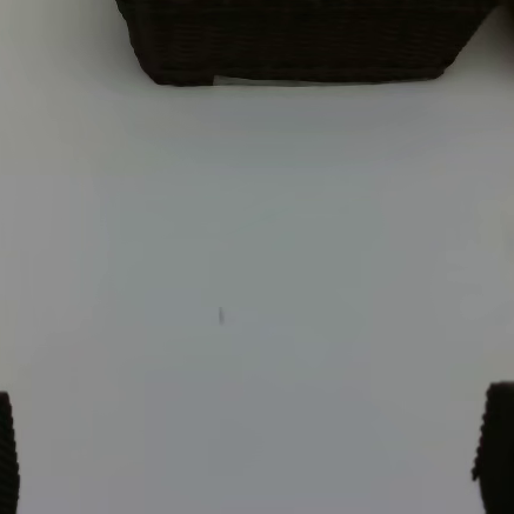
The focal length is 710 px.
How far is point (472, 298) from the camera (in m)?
0.448
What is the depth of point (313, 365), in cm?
40.8
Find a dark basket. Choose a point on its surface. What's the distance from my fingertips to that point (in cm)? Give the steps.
Where the fingertips would meet: at (245, 408), depth ≈ 12.4 cm
Dark basket: at (302, 38), depth ≈ 51.7 cm
Forward = object depth − fingertip depth = 51.7 − 12.4 = 39.3 cm
Right of the fingertips ≈ 5.2 cm
Down from the fingertips ≈ -17.2 cm
Distance = √(forward² + right² + down²) = √(39.3² + 5.2² + (-17.2)²) = 43.2 cm
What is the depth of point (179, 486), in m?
0.358
